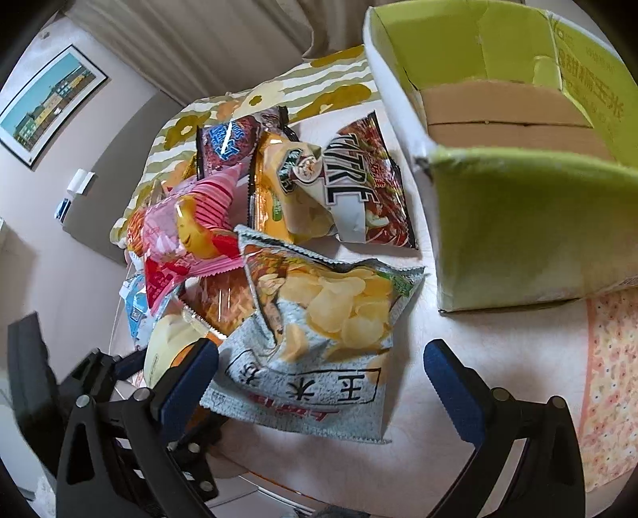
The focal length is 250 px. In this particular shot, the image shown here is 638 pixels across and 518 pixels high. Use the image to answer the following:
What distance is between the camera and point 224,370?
4.18 inches

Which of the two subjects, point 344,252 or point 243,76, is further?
point 243,76

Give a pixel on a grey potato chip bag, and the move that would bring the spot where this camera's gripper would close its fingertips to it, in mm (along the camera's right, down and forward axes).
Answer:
[319, 343], offset (-2, -5, -24)

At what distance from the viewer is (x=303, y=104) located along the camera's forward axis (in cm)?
70.6

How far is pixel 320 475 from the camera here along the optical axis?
0.126 meters

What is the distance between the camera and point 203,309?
0.198 m

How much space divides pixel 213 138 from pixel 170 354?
0.773 ft

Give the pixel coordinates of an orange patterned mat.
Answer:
[610,379]

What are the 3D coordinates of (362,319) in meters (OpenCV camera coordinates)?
(0.020, 0.023, 0.116)

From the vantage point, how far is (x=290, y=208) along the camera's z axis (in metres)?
0.152

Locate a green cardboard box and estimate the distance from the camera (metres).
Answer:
(514, 223), 0.044 metres

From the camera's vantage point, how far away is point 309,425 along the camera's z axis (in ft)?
0.375

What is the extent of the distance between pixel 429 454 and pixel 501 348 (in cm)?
7.9

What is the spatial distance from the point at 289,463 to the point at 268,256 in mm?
150

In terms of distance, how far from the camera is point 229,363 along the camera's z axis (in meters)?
0.107

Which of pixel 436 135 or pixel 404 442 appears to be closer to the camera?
pixel 404 442

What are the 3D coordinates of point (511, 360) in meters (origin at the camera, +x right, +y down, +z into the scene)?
(0.116, 0.054, 0.107)

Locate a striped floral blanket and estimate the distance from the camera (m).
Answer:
[319, 84], 0.736 m

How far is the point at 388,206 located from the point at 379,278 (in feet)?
0.168

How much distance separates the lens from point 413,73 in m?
0.198

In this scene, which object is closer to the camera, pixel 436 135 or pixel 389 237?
pixel 389 237
